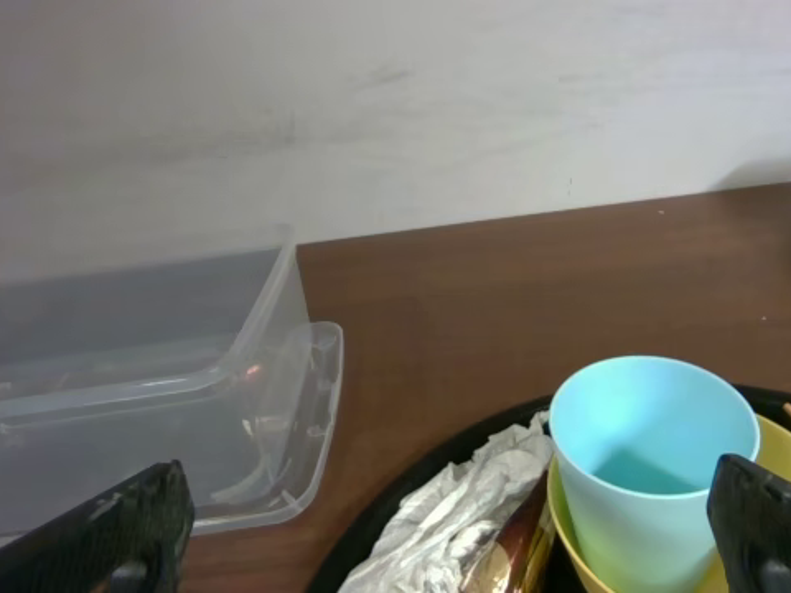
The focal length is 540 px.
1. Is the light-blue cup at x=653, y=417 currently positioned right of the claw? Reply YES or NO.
YES.
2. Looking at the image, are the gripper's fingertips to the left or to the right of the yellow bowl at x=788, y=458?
left
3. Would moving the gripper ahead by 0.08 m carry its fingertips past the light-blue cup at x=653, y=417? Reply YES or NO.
NO.
